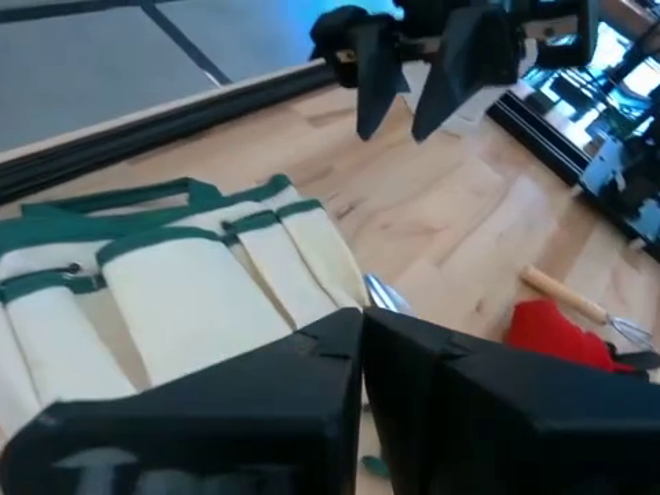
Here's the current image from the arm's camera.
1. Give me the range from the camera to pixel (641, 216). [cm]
61.2 cm
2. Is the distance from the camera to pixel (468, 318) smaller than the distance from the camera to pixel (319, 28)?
No
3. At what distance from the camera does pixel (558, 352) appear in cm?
37.6 cm
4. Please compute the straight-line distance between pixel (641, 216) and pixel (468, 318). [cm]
36.9 cm
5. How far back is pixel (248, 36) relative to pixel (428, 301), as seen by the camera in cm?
165.7 cm
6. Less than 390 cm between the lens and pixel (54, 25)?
Yes
